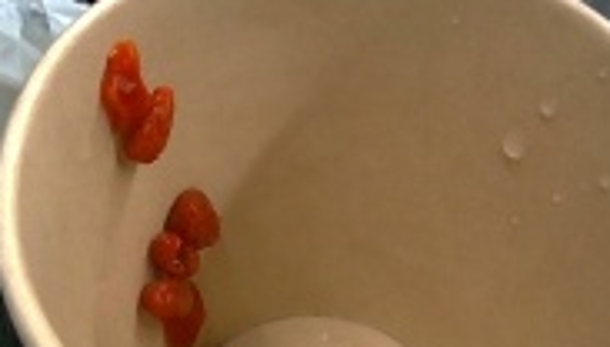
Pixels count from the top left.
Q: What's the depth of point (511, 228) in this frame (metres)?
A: 0.110
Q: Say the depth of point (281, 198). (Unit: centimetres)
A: 13.9
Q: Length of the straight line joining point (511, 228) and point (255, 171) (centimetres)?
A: 4.5
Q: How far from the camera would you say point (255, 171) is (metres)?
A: 0.130
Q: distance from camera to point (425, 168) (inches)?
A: 4.9
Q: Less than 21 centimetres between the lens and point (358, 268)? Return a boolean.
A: true
